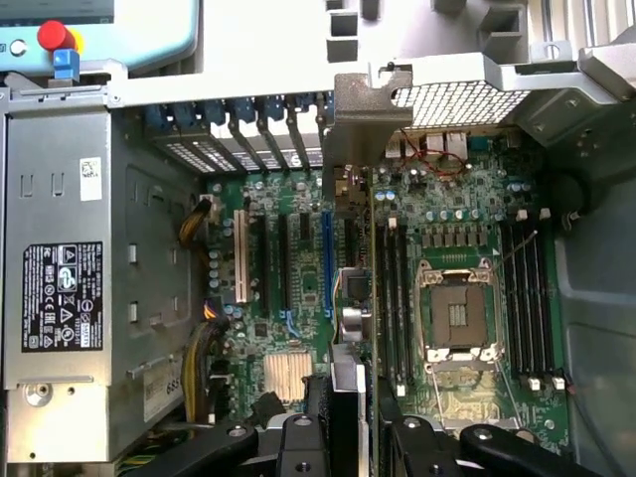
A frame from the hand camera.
**Checking: how far is the motherboard at <468, 228> from my camera right now, in cm?**
36.2 cm

**Depth reading at pixel <74, 63>, in cm?**
24.9 cm

**Report the depth value at pixel <603, 387>. Report lengths in cm.**
29.5 cm

